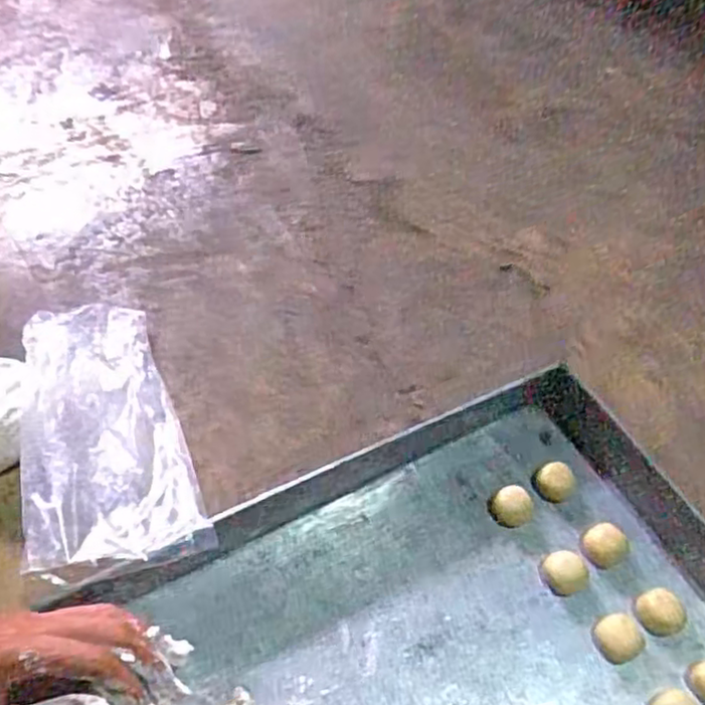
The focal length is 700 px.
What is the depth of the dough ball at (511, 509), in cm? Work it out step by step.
Endpoints: (489, 506), (533, 506)
Actual size ≈ 3.2 cm
Size in the image = 533 − 489 = 44 px
Distance from the camera = focal length × actual size / size in the image = 700 × 3.2 / 44 = 50.9 cm
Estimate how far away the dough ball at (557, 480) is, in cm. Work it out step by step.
Endpoints: (533, 482), (575, 482)
Actual size ≈ 3.2 cm
Size in the image = 575 − 533 = 42 px
Distance from the camera = focal length × actual size / size in the image = 700 × 3.2 / 42 = 53.3 cm
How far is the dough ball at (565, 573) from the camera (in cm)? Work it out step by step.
Endpoints: (540, 573), (589, 573)
Actual size ≈ 3.5 cm
Size in the image = 589 − 540 = 49 px
Distance from the camera = focal length × actual size / size in the image = 700 × 3.5 / 49 = 50.0 cm
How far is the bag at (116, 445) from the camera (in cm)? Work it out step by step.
Endpoints: (107, 303), (107, 573)
Actual size ≈ 20.0 cm
Size in the image = 573 − 303 = 270 px
Distance from the camera = focal length × actual size / size in the image = 700 × 20.0 / 270 = 51.9 cm
